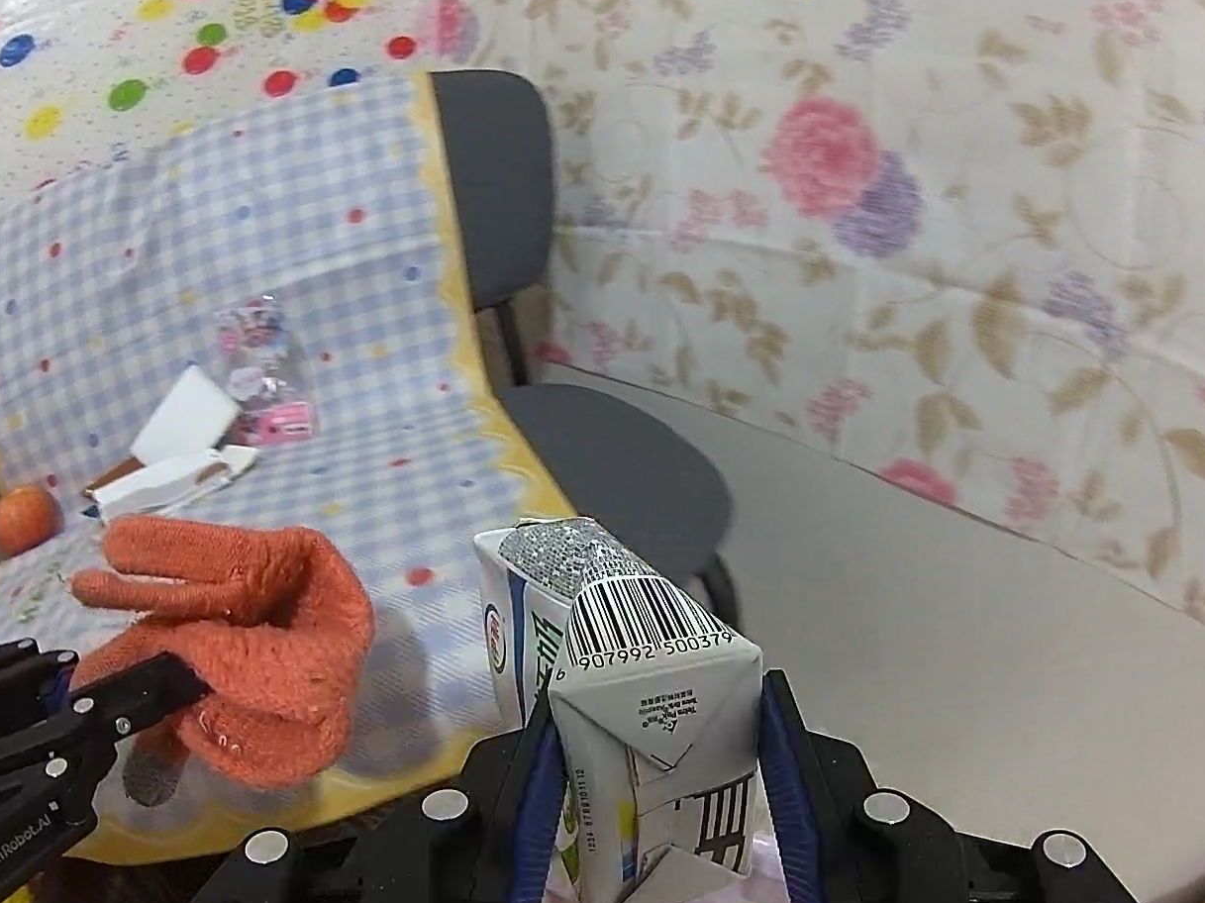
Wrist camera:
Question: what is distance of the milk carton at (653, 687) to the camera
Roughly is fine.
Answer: Roughly 10 centimeters from the viewpoint.

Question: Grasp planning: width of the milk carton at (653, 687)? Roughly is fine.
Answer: Somewhere near 4 centimeters.

